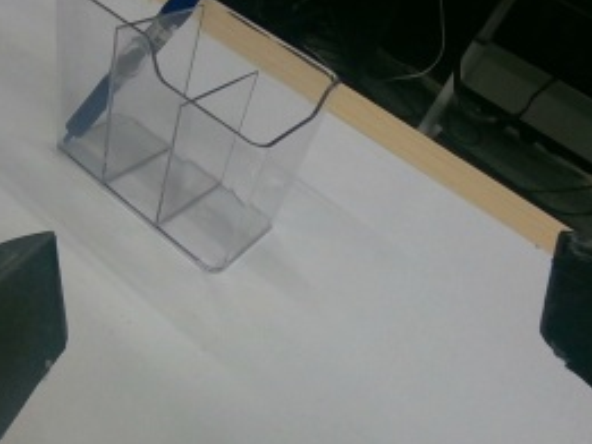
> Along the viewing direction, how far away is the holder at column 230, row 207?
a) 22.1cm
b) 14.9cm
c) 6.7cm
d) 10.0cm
a) 22.1cm
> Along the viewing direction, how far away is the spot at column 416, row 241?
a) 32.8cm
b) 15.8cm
a) 32.8cm
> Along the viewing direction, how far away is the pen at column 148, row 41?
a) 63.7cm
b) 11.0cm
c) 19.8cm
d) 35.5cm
c) 19.8cm
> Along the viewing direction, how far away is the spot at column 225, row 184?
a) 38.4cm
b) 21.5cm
b) 21.5cm
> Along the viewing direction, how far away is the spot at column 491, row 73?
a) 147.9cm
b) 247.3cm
a) 147.9cm
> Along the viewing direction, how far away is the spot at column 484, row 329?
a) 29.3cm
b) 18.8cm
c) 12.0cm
a) 29.3cm
